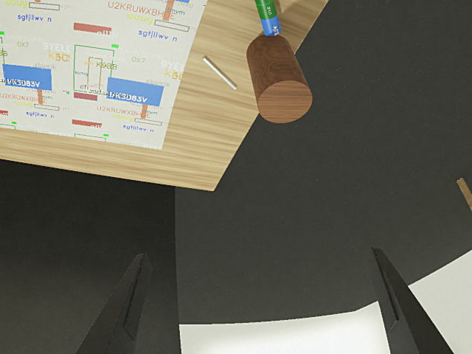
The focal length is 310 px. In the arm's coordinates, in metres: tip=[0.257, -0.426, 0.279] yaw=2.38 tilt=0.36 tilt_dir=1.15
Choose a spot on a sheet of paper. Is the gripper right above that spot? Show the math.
Sheet of paper: pixel (85, 65)
Going straight down, the gripper lands at: (226, 44)
Error right in the picture ≈ -0.129 m
Error up in the picture ≈ 0.004 m
Picture right, in the arm's axes = (cos(yaw), sin(yaw)) = (cos(2.38), sin(2.38)) = (-0.724, 0.690)
Picture up, in the arm's axes = (-sin(yaw), cos(yaw)) = (-0.690, -0.724)
Move = error right × picture right + error up × picture up = -0.129 × (-0.724, 0.690) + 0.004 × (-0.690, -0.724) = (0.091, -0.092) m
Goal = tip + move = (0.257, -0.426) + (0.091, -0.092) = (0.348, -0.518) m
Distance to move = √(0.091² + (-0.092)²) = 0.129 m
Lined up (within 0.02 m)? 0.129 ≥ 0.02, so no
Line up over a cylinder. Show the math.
Cylinder: pixel (277, 80)
Going straight down, the gripper lands at: (226, 44)
Error right in the picture ≈ 0.031 m
Error up in the picture ≈ 0.006 m, after correcting for the viewing angle (in raw pixels, the point is below the landing spot)
Picture right, in the arm's axes = (cos(yaw), sin(yaw)) = (cos(2.38), sin(2.38)) = (-0.724, 0.690)
Picture up, in the arm's axes = (-sin(yaw), cos(yaw)) = (-0.690, -0.724)
Move = error right × picture right + error up × picture up = 0.031 × (-0.724, 0.690) + 0.006 × (-0.690, -0.724) = (-0.027, 0.017) m
Goal = tip + move = (0.257, -0.426) + (-0.027, 0.017) = (0.230, -0.409) m
Distance to move = √((-0.027)² + 0.017²) = 0.032 m
Lined up already (within 0.02 m)? 0.032 ≥ 0.02, so no
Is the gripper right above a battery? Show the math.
Battery: pixel (268, 17)
Going straight down, the gripper lands at: (226, 44)
Error right in the picture ≈ 0.035 m
Error up in the picture ≈ 0.030 m
Picture right, in the arm's axes = (cos(yaw), sin(yaw)) = (cos(2.38), sin(2.38)) = (-0.724, 0.690)
Picture up, in the arm's axes = (-sin(yaw), cos(yaw)) = (-0.690, -0.724)
Move = error right × picture right + error up × picture up = 0.035 × (-0.724, 0.690) + 0.030 × (-0.690, -0.724) = (-0.046, 0.002) m
Goal = tip + move = (0.257, -0.426) + (-0.046, 0.002) = (0.211, -0.424) m
Distance to move = √((-0.046)² + 0.002²) = 0.046 m
Lined up (within 0.02 m)? 0.046 ≥ 0.02, so no
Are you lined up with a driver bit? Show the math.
Driver bit: pixel (219, 72)
Going straight down, the gripper lands at: (226, 44)
Error right in the picture ≈ -0.008 m
Error up in the picture ≈ -0.027 m
Picture right, in the arm's axes = (cos(yaw), sin(yaw)) = (cos(2.38), sin(2.38)) = (-0.724, 0.690)
Picture up, in the arm's axes = (-sin(yaw), cos(yaw)) = (-0.690, -0.724)
Move = error right × picture right + error up × picture up = -0.008 × (-0.724, 0.690) + (-0.027) × (-0.690, -0.724) = (0.024, 0.014) m
Goal = tip + move = (0.257, -0.426) + (0.024, 0.014) = (0.281, -0.412) m
Distance to move = √(0.024² + 0.014²) = 0.028 m
Lined up (within 0.02 m)? 0.028 ≥ 0.02, so no
